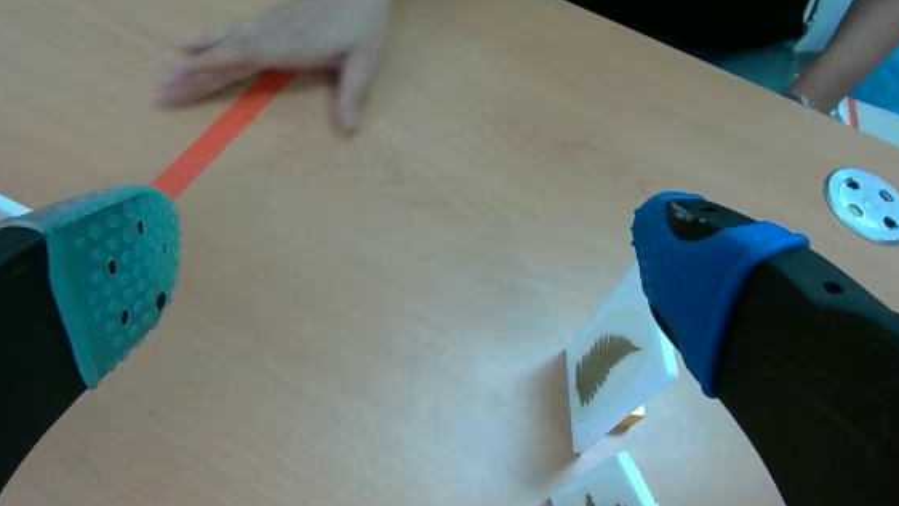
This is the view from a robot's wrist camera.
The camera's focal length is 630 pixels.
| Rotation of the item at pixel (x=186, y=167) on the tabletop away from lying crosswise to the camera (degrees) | 65 |
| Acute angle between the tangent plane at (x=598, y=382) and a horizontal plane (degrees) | 86 |
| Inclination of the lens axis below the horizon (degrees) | 57 |
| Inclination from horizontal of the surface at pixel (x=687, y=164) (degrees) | 0 |
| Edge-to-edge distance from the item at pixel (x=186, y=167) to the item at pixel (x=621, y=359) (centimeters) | 26 |
